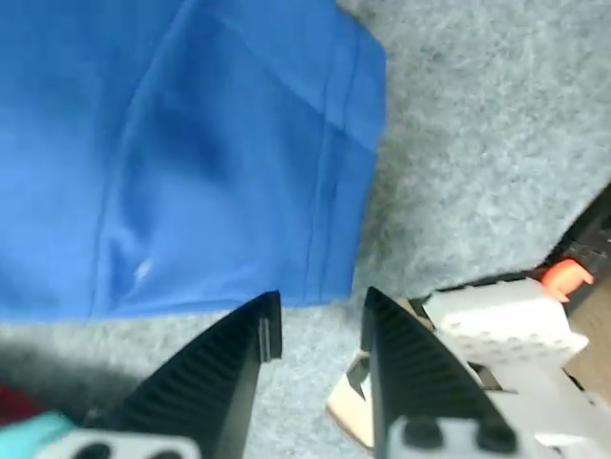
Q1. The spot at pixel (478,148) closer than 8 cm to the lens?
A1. Nope

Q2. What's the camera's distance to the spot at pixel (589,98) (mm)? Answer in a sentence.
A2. The spot at pixel (589,98) sits 160 mm from the camera.

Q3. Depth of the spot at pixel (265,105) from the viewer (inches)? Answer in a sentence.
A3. Looking through the camera, the spot at pixel (265,105) is about 5.5 in away.

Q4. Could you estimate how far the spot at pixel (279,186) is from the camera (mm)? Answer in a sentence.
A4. The camera sees the spot at pixel (279,186) at a depth of 154 mm.

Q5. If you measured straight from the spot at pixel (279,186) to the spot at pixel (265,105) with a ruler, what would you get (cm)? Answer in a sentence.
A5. The 3D distance between the spot at pixel (279,186) and the spot at pixel (265,105) comes to 2.9 cm.

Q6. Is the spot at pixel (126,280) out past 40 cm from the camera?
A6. Nope

